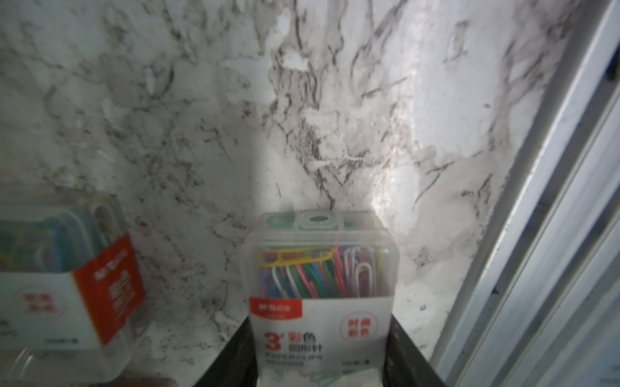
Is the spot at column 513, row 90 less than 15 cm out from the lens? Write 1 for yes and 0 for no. 1
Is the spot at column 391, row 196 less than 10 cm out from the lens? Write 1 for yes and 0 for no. 1
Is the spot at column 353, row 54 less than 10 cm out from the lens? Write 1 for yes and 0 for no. 1
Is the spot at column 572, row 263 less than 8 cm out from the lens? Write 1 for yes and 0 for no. 0
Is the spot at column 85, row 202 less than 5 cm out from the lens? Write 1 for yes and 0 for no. 0
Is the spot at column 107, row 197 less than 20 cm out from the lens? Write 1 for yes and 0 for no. 1
